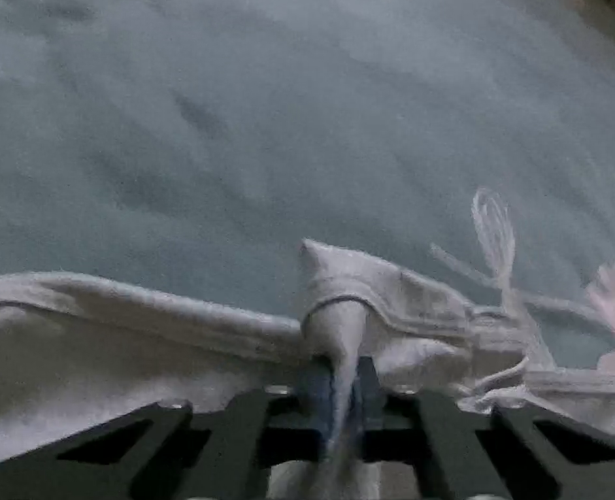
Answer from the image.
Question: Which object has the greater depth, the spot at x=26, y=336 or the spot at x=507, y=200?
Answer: spot at x=507, y=200

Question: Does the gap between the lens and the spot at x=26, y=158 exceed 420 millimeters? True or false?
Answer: false

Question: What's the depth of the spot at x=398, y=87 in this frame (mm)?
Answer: 284

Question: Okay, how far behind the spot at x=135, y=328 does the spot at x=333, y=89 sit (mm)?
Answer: 113

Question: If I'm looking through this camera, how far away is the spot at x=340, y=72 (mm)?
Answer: 274

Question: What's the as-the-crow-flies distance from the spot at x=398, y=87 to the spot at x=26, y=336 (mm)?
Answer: 244

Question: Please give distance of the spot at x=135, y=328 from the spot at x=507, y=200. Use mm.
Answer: 214

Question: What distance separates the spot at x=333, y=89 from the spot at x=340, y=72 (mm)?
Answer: 18

